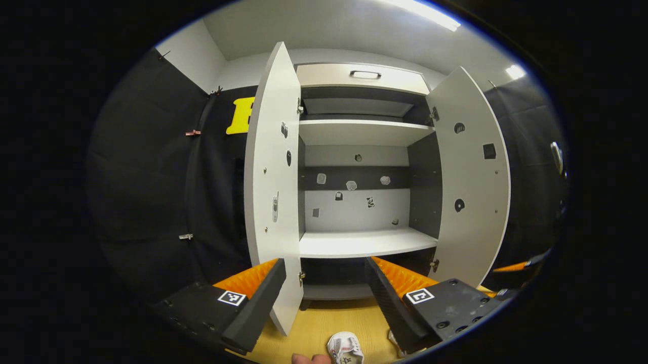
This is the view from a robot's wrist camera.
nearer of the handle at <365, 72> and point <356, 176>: the handle at <365, 72>
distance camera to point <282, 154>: 32.4 cm
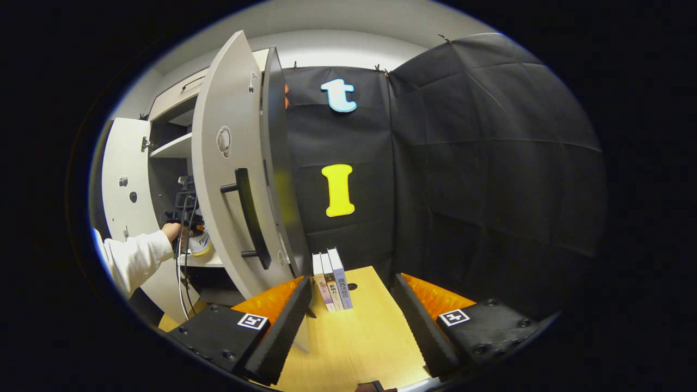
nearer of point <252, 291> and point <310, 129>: point <252, 291>
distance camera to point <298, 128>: 88.4 cm
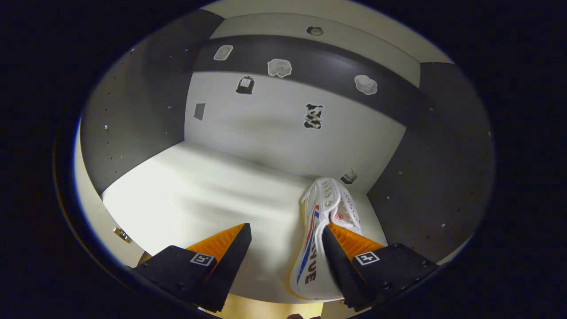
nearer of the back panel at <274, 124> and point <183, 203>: point <183, 203>
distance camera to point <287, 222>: 17.7 cm
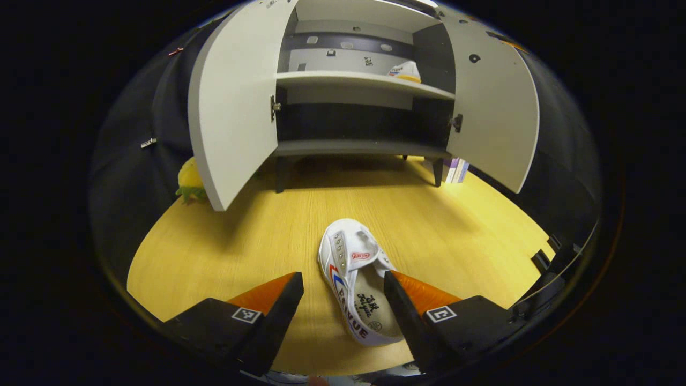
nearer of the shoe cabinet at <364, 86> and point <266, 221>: point <266, 221>
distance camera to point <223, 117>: 12.9 cm
